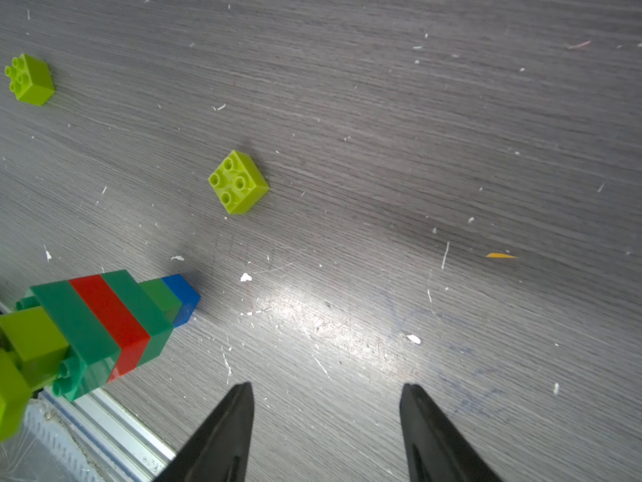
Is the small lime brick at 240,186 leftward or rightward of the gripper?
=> left
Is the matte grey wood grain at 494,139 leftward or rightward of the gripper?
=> right
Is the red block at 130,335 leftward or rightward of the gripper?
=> left
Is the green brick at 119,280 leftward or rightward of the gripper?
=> left
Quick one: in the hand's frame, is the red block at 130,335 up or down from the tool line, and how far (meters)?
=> 0.045 meters down
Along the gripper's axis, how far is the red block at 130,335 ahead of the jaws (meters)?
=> about 0.073 meters
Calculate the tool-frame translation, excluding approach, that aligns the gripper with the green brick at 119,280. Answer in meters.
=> 0.162 meters left, then 0.026 meters down
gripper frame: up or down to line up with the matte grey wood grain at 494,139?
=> up
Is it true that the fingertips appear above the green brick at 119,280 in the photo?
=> no
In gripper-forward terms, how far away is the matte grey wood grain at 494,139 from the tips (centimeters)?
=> about 10.5 centimeters
